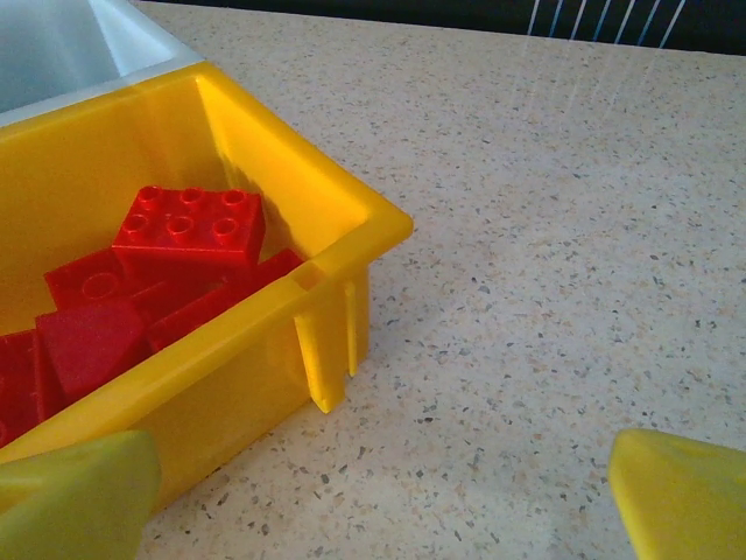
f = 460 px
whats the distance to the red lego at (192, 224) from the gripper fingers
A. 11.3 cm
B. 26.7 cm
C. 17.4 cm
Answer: A. 11.3 cm
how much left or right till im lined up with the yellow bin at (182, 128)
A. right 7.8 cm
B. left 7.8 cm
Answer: B. left 7.8 cm
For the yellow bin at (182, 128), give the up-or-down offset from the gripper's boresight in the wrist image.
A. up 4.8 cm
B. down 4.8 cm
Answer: A. up 4.8 cm
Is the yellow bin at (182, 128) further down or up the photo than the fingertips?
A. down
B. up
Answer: B. up
